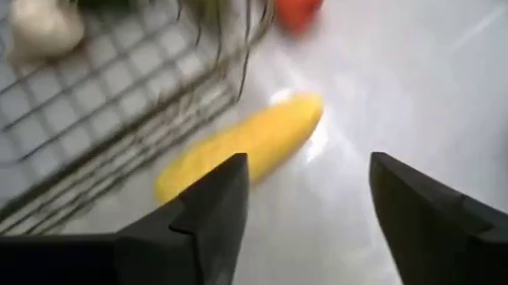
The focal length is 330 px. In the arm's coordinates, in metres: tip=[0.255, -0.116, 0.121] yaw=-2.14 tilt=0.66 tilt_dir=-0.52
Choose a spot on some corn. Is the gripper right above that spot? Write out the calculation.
Corn: pixel (243, 143)
Spot straight below the gripper: (302, 192)
Error right in the picture ≈ -0.037 m
Error up in the picture ≈ 0.028 m
Picture right, in the arm's axes = (cos(yaw), sin(yaw)) = (cos(-2.14), sin(-2.14)) = (-0.539, -0.842)
Picture up, in the arm's axes = (-sin(yaw), cos(yaw)) = (0.842, -0.539)
Move = error right × picture right + error up × picture up = -0.037 × (-0.539, -0.842) + 0.028 × (0.842, -0.539) = (0.044, 0.016) m
New position = tip + move = (0.255, -0.116) + (0.044, 0.016) = (0.299, -0.100) m
Length of the move = √(0.044² + 0.016²) = 0.047 m
Lined up (within 0.02 m)? 0.047 ≥ 0.02, so no
